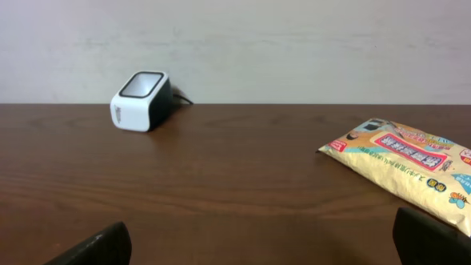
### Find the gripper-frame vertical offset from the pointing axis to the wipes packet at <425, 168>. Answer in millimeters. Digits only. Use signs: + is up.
-93

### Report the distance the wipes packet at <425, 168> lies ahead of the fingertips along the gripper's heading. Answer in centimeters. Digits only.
21.2

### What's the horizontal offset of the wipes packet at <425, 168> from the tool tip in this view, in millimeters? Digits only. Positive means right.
216

